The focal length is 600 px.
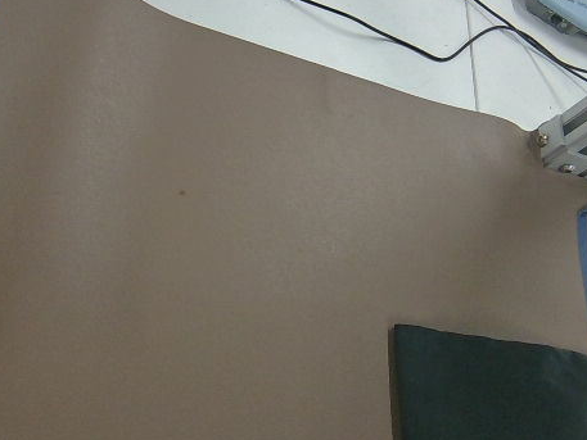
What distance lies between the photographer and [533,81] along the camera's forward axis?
644 mm

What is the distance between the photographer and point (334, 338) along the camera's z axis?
31.6 cm

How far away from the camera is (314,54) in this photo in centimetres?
54.1

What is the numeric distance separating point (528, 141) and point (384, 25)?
226 mm

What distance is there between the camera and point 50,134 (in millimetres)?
301

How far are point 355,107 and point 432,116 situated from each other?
0.060 meters

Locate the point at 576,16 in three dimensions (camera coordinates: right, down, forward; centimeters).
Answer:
(32.2, -23.3, 67.2)

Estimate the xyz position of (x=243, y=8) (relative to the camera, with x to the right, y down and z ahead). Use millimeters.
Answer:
(-45, -190, 531)

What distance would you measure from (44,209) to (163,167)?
0.064 metres

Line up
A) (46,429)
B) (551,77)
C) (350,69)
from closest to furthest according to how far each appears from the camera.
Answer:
(46,429), (350,69), (551,77)

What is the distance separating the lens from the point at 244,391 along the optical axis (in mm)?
287

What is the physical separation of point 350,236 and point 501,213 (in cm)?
11.9

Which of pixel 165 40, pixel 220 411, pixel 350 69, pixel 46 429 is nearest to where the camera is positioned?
pixel 46 429

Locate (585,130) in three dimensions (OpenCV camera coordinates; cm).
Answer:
(19.3, -6.0, 39.4)

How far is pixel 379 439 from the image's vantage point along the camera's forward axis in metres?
0.303

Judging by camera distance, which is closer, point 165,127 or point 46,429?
point 46,429

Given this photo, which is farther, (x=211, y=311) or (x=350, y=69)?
(x=350, y=69)

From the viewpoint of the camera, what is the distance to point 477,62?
0.622 metres

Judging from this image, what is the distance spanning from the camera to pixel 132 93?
0.329 metres

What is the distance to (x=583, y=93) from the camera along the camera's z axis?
668 mm

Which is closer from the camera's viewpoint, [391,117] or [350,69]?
[391,117]

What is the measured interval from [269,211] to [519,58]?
17.60 inches

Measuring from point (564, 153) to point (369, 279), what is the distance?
0.180 metres
